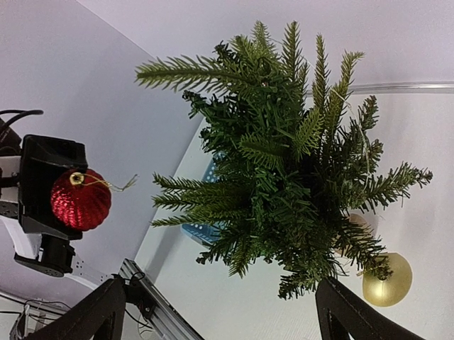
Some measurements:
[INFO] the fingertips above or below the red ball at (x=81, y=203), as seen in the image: below
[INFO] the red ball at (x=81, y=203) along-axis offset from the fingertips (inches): 3
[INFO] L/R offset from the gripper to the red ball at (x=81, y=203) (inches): left: 4
